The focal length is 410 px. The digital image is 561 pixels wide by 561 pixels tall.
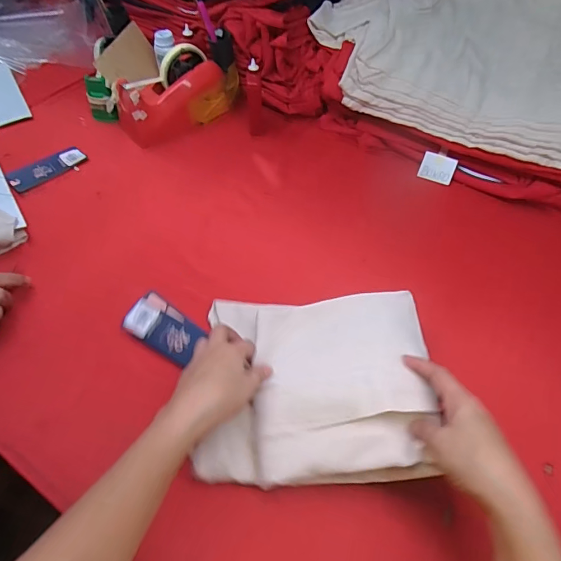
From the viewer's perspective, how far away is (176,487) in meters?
0.395

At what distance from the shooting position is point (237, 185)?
65.7cm

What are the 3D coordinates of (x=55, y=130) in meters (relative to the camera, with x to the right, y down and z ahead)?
(-0.401, -0.268, 0.729)

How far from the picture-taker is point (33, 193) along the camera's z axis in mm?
631

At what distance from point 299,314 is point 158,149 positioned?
426 mm

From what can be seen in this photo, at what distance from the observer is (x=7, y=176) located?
64.0 centimetres

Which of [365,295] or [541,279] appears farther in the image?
[541,279]

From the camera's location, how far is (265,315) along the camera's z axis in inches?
19.13

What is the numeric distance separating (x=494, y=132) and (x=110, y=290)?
1.934ft

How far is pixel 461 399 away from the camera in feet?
1.179

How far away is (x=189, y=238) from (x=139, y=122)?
242mm

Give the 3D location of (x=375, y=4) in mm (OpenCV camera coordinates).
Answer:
(157, -457, 675)

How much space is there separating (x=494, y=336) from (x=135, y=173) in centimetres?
59.4

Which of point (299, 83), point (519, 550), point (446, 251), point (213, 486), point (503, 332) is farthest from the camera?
point (299, 83)

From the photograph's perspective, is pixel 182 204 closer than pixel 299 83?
Yes

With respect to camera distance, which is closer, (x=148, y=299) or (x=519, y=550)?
(x=519, y=550)

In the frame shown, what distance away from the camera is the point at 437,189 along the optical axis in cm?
67.2

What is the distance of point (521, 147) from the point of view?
1.938ft

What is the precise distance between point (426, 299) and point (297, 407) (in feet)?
0.842

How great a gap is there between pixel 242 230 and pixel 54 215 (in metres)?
0.269

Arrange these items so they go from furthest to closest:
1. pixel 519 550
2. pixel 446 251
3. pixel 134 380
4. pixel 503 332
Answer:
pixel 446 251 → pixel 503 332 → pixel 134 380 → pixel 519 550

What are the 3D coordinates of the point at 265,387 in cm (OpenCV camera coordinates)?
(-1.6, 11.4, 43.6)

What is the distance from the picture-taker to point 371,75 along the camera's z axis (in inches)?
25.18
